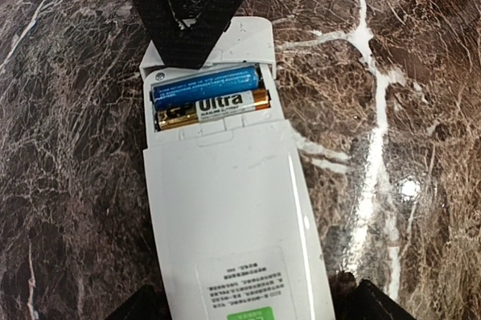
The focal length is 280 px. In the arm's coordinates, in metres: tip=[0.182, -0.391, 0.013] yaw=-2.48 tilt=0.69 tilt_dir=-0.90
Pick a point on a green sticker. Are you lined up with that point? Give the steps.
Green sticker: at (260, 317)
Where the gripper would land if lowered vertically: (257, 300)
Error right in the picture ≈ 0.002 m
Error up in the picture ≈ -0.003 m
Picture right, in the arm's axes = (cos(yaw), sin(yaw)) = (cos(-2.48), sin(-2.48)) = (-0.789, -0.614)
Picture up, in the arm's axes = (-sin(yaw), cos(yaw)) = (0.614, -0.789)
Move = error right × picture right + error up × picture up = 0.002 × (-0.789, -0.614) + (-0.003) × (0.614, -0.789) = (-0.003, 0.001) m
Target = tip + move = (0.182, -0.391) + (-0.003, 0.001) = (0.179, -0.390) m
Distance to move = √((-0.003)² + 0.001²) = 0.003 m
Lined up (within 0.02 m)? 0.003 < 0.02, so yes
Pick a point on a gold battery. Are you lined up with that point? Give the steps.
Gold battery: at (211, 108)
Where the gripper would land if lowered vertically: (257, 300)
Error right in the picture ≈ -0.015 m
Error up in the picture ≈ 0.070 m
Picture right, in the arm's axes = (cos(yaw), sin(yaw)) = (cos(-2.48), sin(-2.48)) = (-0.789, -0.614)
Picture up, in the arm's axes = (-sin(yaw), cos(yaw)) = (0.614, -0.789)
Move = error right × picture right + error up × picture up = -0.015 × (-0.789, -0.614) + 0.070 × (0.614, -0.789) = (0.055, -0.046) m
Target = tip + move = (0.182, -0.391) + (0.055, -0.046) = (0.237, -0.437) m
Distance to move = √(0.055² + (-0.046)²) = 0.072 m
Lined up (within 0.02 m)? 0.072 ≥ 0.02, so no
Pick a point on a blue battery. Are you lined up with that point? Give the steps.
Blue battery: at (175, 94)
Where the gripper would land if lowered vertically: (257, 300)
Error right in the picture ≈ -0.029 m
Error up in the picture ≈ 0.076 m
Picture right, in the arm's axes = (cos(yaw), sin(yaw)) = (cos(-2.48), sin(-2.48)) = (-0.789, -0.614)
Picture up, in the arm's axes = (-sin(yaw), cos(yaw)) = (0.614, -0.789)
Move = error right × picture right + error up × picture up = -0.029 × (-0.789, -0.614) + 0.076 × (0.614, -0.789) = (0.070, -0.042) m
Target = tip + move = (0.182, -0.391) + (0.070, -0.042) = (0.252, -0.433) m
Distance to move = √(0.070² + (-0.042)²) = 0.082 m
Lined up (within 0.02 m)? 0.082 ≥ 0.02, so no
